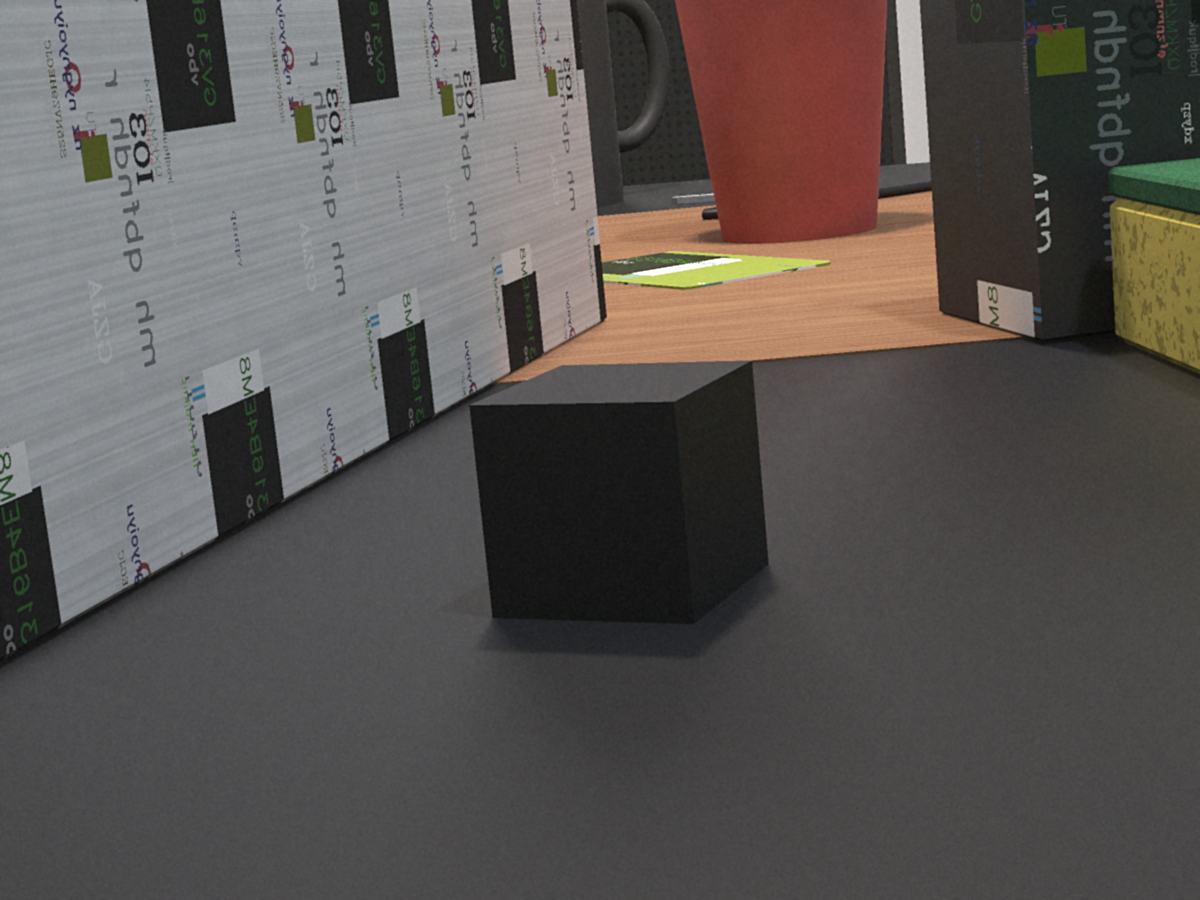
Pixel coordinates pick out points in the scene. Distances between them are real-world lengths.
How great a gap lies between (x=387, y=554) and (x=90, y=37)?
8.7 centimetres

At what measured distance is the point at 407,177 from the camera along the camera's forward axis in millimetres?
417

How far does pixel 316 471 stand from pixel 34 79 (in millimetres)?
103

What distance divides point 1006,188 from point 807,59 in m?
0.231

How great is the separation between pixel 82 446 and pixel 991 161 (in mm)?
237

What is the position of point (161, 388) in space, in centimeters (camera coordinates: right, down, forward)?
(-6.7, -0.9, 31.8)

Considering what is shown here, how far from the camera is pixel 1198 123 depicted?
0.446m

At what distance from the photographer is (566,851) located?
195 millimetres

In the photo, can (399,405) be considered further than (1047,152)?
No

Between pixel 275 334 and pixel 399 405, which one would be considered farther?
pixel 399 405

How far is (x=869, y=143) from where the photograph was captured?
2.274 feet

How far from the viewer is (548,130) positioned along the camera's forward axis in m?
0.505

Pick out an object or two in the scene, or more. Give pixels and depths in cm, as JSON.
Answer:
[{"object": "cube", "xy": [621, 491], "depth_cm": 26.4}]

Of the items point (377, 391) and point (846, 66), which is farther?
point (846, 66)

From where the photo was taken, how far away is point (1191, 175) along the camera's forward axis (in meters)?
0.400

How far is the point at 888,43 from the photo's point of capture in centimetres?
238.9

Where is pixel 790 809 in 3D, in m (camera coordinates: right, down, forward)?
(0.018, 0.034, 0.200)

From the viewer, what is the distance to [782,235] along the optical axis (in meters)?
0.691
